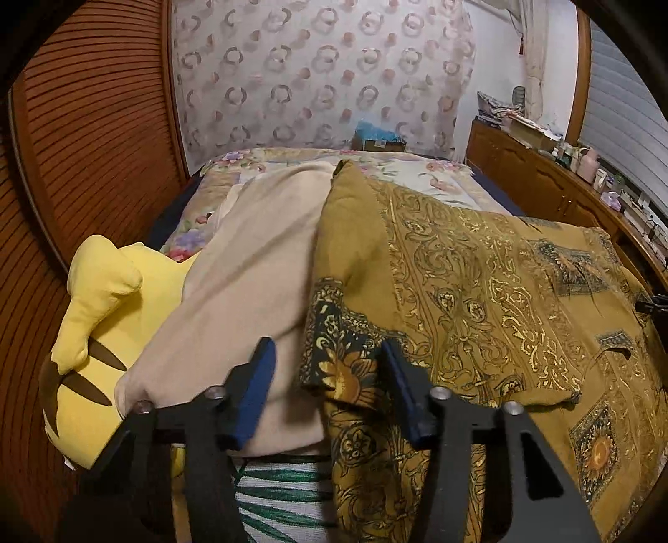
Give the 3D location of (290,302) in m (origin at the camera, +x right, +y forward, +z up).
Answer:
(-0.020, 0.147, -0.011)

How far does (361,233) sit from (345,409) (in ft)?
0.330

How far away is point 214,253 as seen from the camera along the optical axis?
0.184 metres

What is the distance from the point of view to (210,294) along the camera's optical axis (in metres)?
0.153

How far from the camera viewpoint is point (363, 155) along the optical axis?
1158 millimetres

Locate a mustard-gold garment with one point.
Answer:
(479, 293)

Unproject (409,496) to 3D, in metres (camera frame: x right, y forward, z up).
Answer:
(0.040, 0.086, -0.102)

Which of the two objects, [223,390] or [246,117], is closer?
[223,390]

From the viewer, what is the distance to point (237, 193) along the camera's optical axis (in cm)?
25.9

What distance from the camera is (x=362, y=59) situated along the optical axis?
129.5 cm

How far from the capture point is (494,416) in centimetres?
6.3

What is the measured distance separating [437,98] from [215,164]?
1691mm

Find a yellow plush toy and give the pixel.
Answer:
(96,334)

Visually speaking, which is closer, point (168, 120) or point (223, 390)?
point (223, 390)

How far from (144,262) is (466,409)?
1.352 ft

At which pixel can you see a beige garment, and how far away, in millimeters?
(251, 270), 163 millimeters

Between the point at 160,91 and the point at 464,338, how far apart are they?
1078 millimetres

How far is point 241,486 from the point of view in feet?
0.317

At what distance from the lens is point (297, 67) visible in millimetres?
1306

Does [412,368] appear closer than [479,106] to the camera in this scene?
Yes
